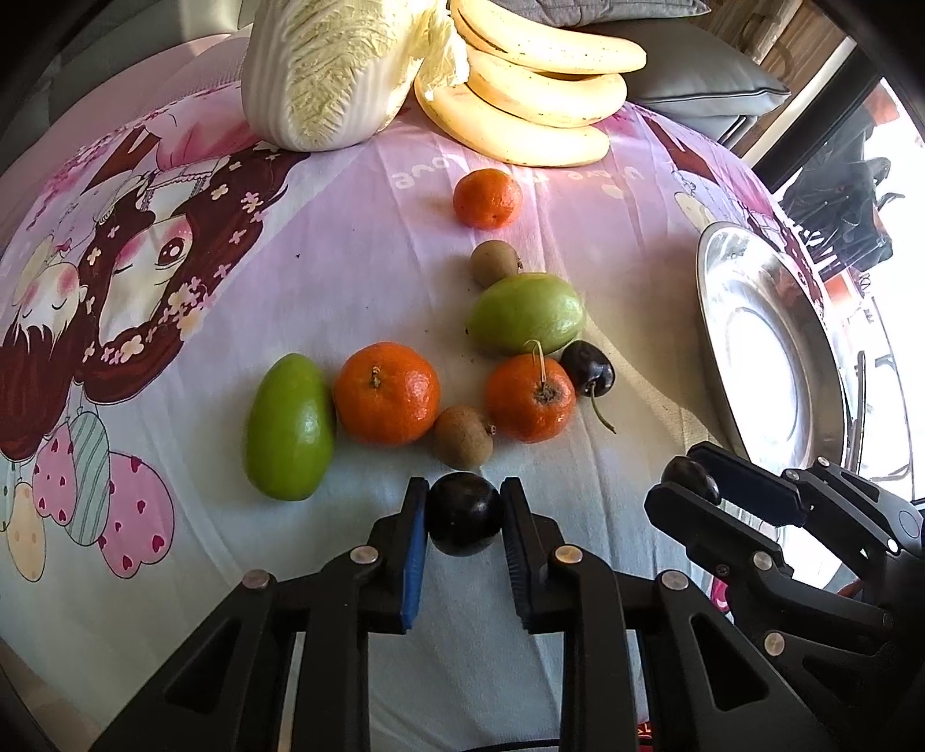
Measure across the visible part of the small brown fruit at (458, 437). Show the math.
Actual span ≈ 2.3 cm
Endpoints: (433, 435), (492, 440)
Span in pixels = √((492 − 433)² + (440 − 435)²) = 59 px
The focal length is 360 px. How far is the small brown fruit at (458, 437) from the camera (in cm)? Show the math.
Depth = focal length × actual span ÷ span in pixels = 360 × 2.3 ÷ 59 = 14.0 cm
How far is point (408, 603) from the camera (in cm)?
7.0
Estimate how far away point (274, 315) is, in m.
0.148
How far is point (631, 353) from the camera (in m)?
0.178
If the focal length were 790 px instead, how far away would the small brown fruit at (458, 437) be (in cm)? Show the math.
Depth = focal length × actual span ÷ span in pixels = 790 × 2.3 ÷ 59 = 30.8 cm
